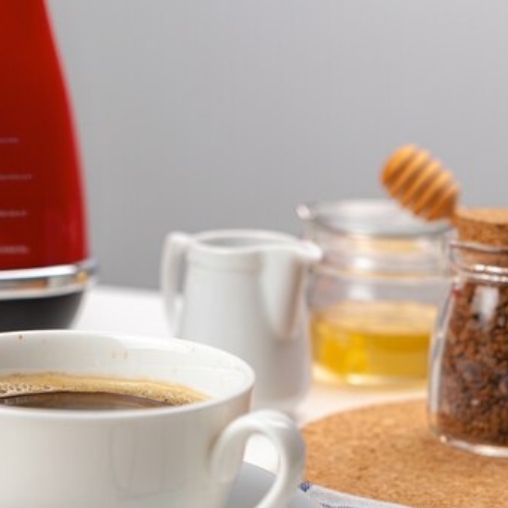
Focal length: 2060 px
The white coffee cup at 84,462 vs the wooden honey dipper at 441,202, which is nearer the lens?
the white coffee cup

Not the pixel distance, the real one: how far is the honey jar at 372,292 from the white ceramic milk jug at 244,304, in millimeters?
122 millimeters

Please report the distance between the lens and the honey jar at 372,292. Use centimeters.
98.0 centimeters

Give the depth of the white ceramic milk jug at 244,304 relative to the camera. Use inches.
34.5 inches

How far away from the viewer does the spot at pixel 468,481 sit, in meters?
0.798 meters

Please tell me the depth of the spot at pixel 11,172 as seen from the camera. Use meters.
0.885 meters

